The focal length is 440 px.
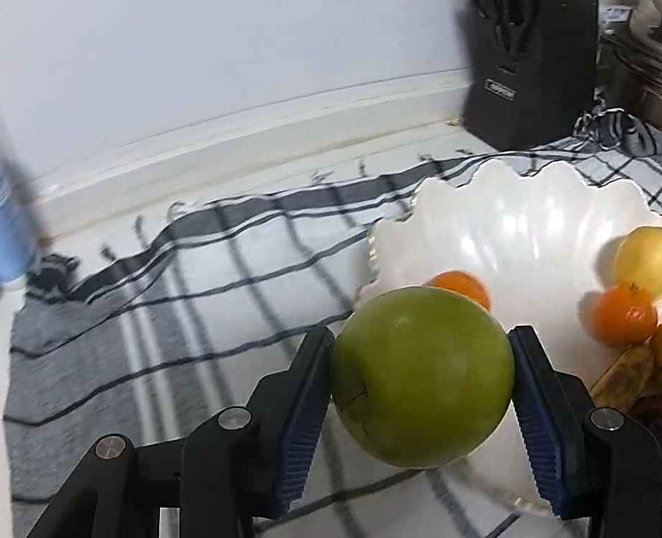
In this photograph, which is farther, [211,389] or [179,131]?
[179,131]

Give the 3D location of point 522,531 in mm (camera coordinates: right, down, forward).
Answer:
(96, 149, 195)

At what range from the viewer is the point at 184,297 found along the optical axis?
0.33 metres

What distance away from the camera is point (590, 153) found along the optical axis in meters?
0.43

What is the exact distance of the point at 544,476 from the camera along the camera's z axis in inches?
2.76

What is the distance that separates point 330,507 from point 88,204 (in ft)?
1.13

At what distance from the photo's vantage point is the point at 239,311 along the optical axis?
32.0 cm

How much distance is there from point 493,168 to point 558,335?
5.48 inches

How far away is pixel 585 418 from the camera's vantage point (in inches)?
2.71

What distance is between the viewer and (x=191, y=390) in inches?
10.86

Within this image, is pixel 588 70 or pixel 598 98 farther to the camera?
pixel 598 98

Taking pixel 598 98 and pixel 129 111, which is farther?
pixel 598 98

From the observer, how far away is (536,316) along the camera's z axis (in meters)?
0.29

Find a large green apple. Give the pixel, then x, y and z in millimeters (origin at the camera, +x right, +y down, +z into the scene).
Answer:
[420,374], at (19, 23, 92)

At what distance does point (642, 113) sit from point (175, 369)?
60.4 cm

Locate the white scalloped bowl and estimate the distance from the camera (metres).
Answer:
[538,217], 0.323 metres

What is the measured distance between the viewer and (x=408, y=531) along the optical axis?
206mm

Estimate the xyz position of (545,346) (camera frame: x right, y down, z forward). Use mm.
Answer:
(145, 56, 273)

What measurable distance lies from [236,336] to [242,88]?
242mm
